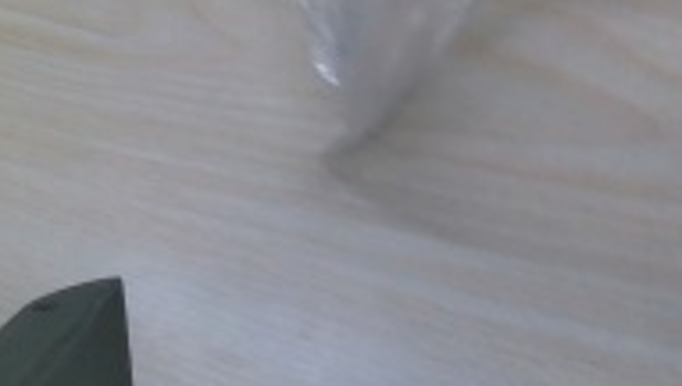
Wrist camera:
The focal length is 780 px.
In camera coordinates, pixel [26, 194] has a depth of 17.5 centimeters.
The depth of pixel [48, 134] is 18.4 centimeters.
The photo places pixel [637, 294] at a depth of 14.1 centimeters.
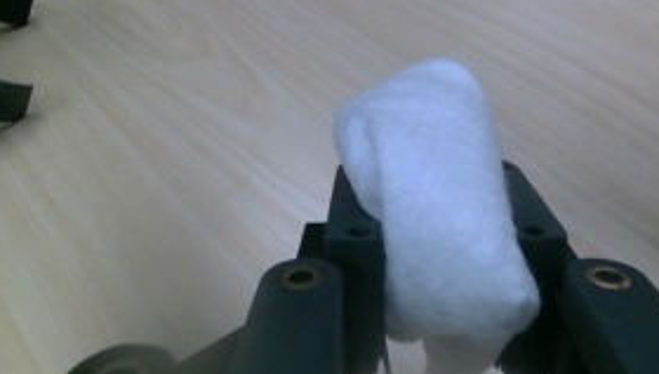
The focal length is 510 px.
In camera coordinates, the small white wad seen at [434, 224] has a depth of 8.0 centimeters.
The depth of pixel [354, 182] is 9.2 centimeters.
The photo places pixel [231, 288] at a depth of 21.6 centimeters.
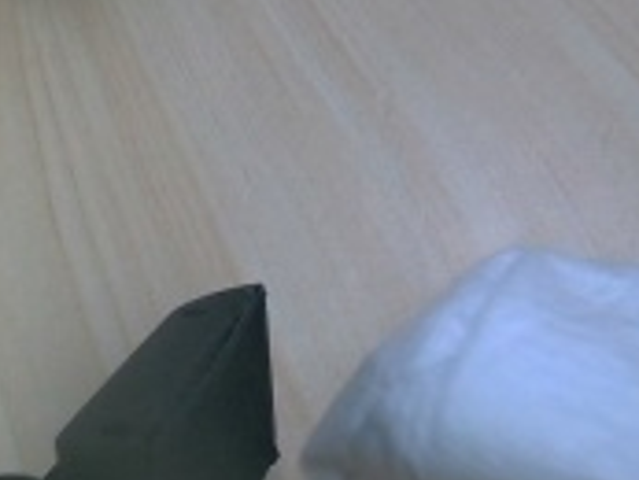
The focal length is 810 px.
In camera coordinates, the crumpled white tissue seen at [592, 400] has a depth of 8.4 centimeters.
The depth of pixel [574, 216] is 13.8 centimeters.
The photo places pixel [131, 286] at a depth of 15.5 centimeters.
